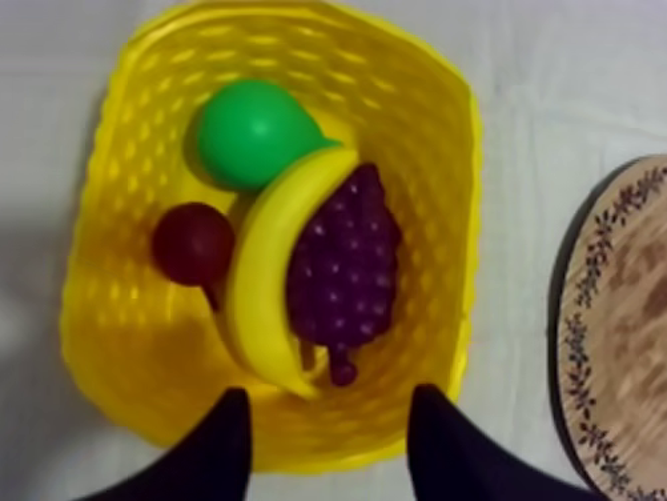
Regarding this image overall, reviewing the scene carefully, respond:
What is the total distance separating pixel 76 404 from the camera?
306mm

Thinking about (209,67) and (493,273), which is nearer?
(209,67)

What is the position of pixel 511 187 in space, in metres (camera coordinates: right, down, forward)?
(0.128, -0.045, 0.353)

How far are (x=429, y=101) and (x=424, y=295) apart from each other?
10.6 centimetres

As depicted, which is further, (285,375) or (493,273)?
(493,273)

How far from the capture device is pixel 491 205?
35.1cm

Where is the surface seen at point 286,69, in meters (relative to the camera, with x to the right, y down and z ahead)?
(-0.028, -0.111, 0.303)

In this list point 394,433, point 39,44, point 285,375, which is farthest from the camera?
point 39,44

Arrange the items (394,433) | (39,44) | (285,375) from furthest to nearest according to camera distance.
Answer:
(39,44)
(285,375)
(394,433)

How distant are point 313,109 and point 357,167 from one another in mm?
54

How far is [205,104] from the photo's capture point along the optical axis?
12.25 inches

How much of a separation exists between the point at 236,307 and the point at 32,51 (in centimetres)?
26.9

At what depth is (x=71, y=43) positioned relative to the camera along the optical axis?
0.339m

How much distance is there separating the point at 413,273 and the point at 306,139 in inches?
4.02

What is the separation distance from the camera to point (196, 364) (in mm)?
297

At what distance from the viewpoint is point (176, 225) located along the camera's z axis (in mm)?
288

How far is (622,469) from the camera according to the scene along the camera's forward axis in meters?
0.321

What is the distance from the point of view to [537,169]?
0.357m

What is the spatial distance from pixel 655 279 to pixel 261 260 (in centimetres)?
30.3

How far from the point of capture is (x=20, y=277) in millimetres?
314

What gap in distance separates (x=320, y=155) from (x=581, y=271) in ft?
0.669

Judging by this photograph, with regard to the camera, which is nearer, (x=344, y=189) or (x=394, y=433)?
(x=394, y=433)

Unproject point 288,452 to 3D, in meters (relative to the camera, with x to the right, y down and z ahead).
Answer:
(-0.021, 0.097, 0.234)
